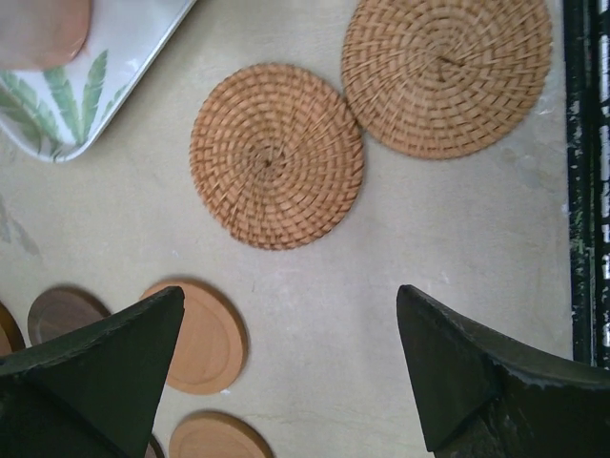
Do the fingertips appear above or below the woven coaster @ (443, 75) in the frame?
In the frame, the fingertips are below the woven coaster @ (443, 75).
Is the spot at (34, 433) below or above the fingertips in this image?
The spot at (34, 433) appears below the fingertips in the image.
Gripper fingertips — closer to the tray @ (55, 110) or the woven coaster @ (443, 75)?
Pretty sure it's the woven coaster.
